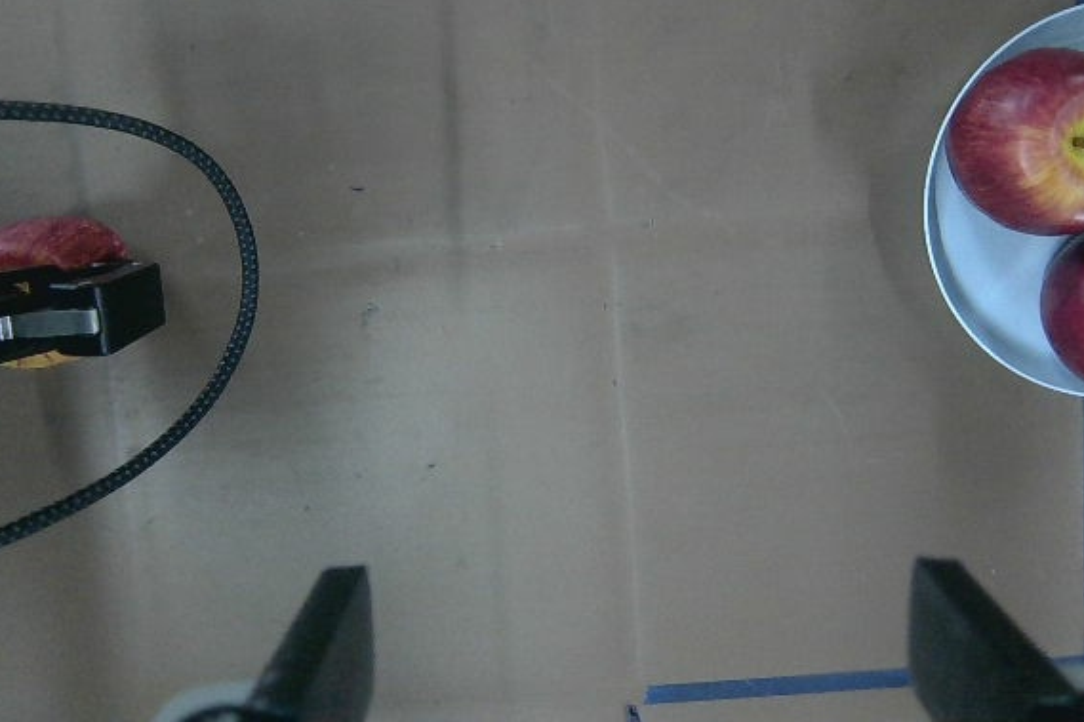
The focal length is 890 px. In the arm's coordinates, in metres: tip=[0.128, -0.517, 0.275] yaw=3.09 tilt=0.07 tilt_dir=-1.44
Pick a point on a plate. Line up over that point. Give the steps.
Plate: pixel (987, 265)
Where the gripper would land: (604, 362)
Error right in the image ≈ 0.181 m
Error up in the image ≈ 0.042 m
Image right, in the arm's axes = (cos(yaw), sin(yaw)) = (cos(3.09), sin(3.09)) = (-0.999, 0.052)
Image up, in the arm's axes = (-sin(yaw), cos(yaw)) = (-0.052, -0.999)
Move = error right × image right + error up × image up = 0.181 × (-0.999, 0.052) + 0.042 × (-0.052, -0.999) = (-0.183, -0.033) m
Target = tip + move = (0.128, -0.517) + (-0.183, -0.033) = (-0.055, -0.550) m
Distance to move = √((-0.183)² + (-0.033)²) = 0.186 m
Lined up before moving (within 0.02 m)? 0.186 ≥ 0.02, so no
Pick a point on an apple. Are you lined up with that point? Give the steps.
Apple: pixel (1054, 136)
Where the gripper would land: (604, 362)
Error right in the image ≈ 0.179 m
Error up in the image ≈ 0.096 m
Image right, in the arm's axes = (cos(yaw), sin(yaw)) = (cos(3.09), sin(3.09)) = (-0.999, 0.052)
Image up, in the arm's axes = (-sin(yaw), cos(yaw)) = (-0.052, -0.999)
Move = error right × image right + error up × image up = 0.179 × (-0.999, 0.052) + 0.096 × (-0.052, -0.999) = (-0.184, -0.087) m
Target = tip + move = (0.128, -0.517) + (-0.184, -0.087) = (-0.056, -0.604) m
Distance to move = √((-0.184)² + (-0.087)²) = 0.204 m
Lined up (within 0.02 m)? 0.204 ≥ 0.02, so no
